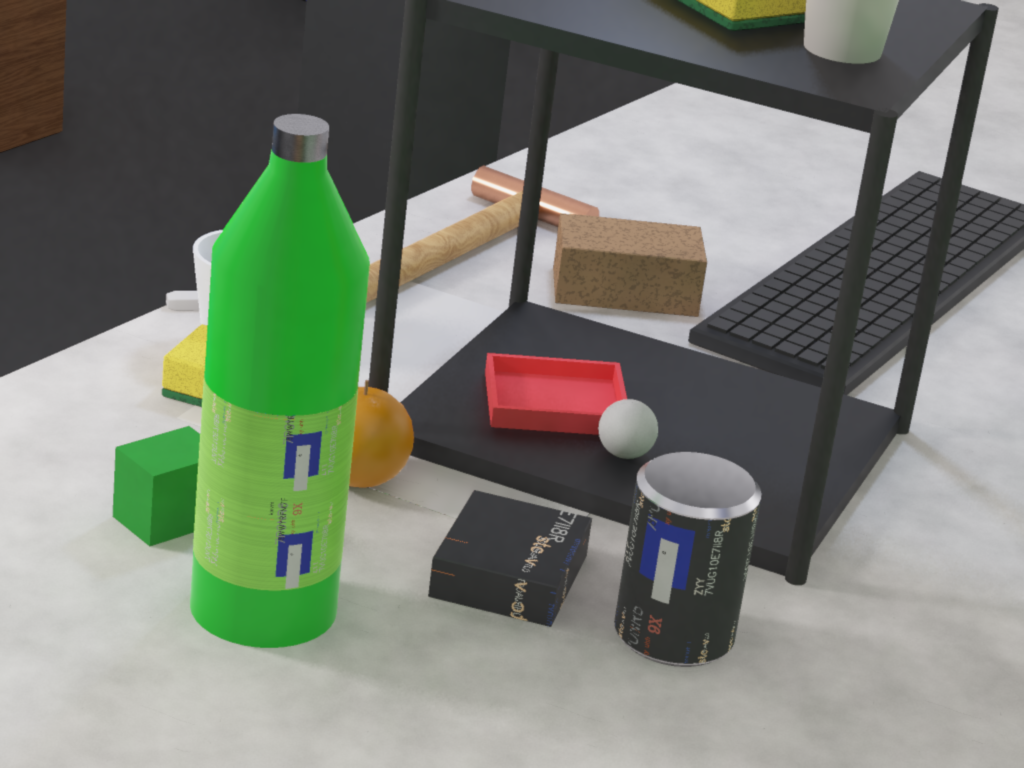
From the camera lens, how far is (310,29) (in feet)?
10.941

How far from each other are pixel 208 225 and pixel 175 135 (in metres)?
0.337

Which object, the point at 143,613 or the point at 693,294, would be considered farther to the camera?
the point at 693,294

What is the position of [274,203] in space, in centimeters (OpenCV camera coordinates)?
(-12.9, -9.8, 134.5)

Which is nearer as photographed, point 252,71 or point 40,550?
point 40,550

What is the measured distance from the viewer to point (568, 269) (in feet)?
6.216

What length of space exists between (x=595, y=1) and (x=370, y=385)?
0.979 ft

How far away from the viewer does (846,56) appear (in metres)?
1.505

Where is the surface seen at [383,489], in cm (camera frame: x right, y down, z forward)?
(-8.4, 6.9, 162.7)

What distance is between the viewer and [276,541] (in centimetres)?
141.7

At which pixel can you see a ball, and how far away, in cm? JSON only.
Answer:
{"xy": [628, 429], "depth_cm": 164.6}

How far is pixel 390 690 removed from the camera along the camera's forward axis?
1.426 m

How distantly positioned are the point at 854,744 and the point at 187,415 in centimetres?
52.4

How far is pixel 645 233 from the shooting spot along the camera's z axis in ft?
6.320

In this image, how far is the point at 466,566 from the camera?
1501mm

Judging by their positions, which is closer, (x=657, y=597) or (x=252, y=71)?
(x=657, y=597)

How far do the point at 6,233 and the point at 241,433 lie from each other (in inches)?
86.67

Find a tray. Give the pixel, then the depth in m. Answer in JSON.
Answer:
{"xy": [551, 392], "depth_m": 1.737}

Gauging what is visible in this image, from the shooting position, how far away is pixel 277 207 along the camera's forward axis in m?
1.344
